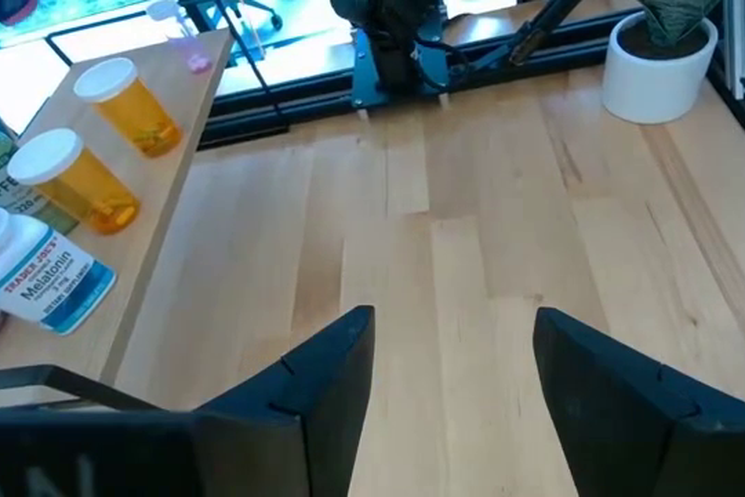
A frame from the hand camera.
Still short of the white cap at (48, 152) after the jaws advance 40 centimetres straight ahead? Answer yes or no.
no
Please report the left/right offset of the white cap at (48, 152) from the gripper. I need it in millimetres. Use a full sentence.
Centering the tool tip on the white cap at (48, 152) calls for a sideways translation of 245 millimetres left.
